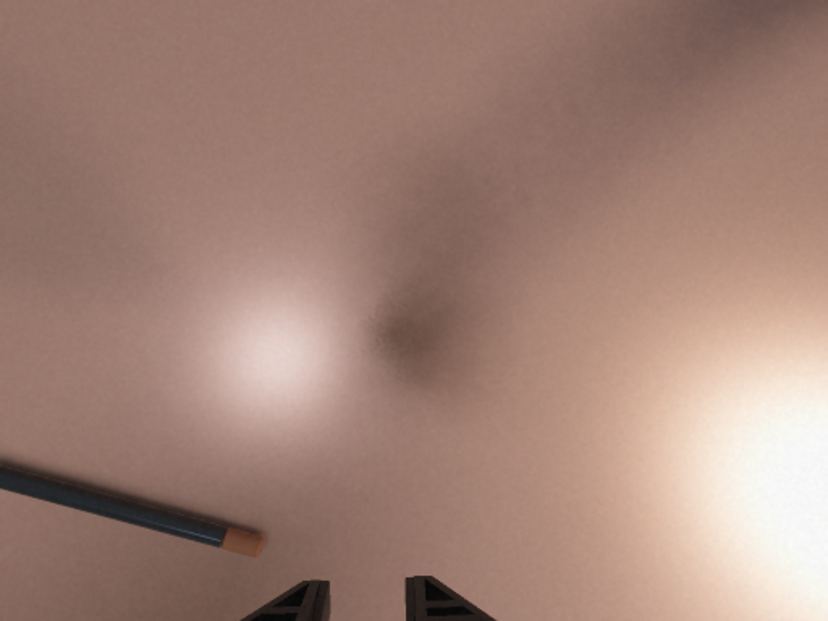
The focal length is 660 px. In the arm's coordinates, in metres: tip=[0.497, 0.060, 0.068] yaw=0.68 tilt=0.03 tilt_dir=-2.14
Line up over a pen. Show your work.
Pen: at (130, 511)
Going straight down, the gripper lands at: (389, 437)
Error right in the picture: about -0.090 m
Error up in the picture: about -0.022 m
Picture right, in the arm's axes = (cos(yaw), sin(yaw)) = (cos(0.68), sin(0.68)) = (0.778, 0.629)
Picture up, in the arm's axes = (-sin(yaw), cos(yaw)) = (-0.629, 0.778)
Move = error right * picture right + error up * picture up = -0.090 * (0.778, 0.629) + (-0.022) * (-0.629, 0.778) = (-0.056, -0.074) m
Goal = tip + move = (0.497, 0.060) + (-0.056, -0.074) = (0.441, -0.014) m
Length of the move = sqrt((-0.056)^2 + (-0.074)^2) = 0.093 m
Lined up before moving (within 0.02 m)? 0.093 >= 0.02, so no
